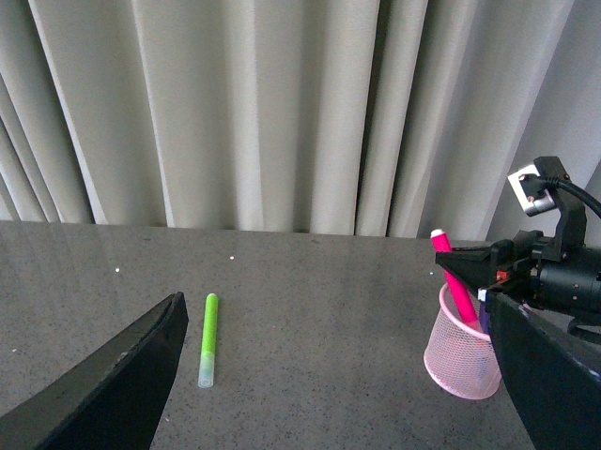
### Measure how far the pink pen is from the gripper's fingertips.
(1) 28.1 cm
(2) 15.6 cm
(1)

